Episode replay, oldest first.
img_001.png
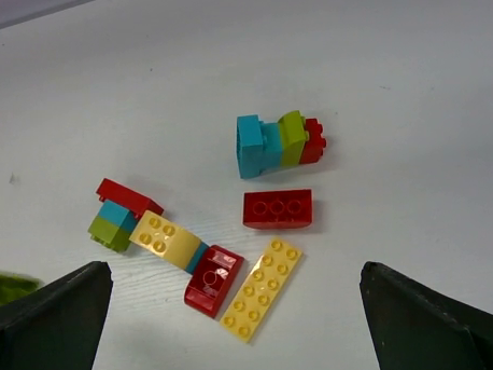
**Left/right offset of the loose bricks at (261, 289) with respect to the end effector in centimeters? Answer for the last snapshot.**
2.5 centimeters to the right.

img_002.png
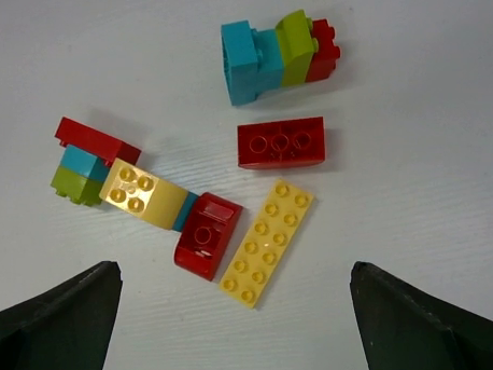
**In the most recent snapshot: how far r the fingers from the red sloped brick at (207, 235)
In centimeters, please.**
Roughly 16.7 centimeters.

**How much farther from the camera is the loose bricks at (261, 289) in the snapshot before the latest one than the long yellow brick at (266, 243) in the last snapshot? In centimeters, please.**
6.5 centimeters.

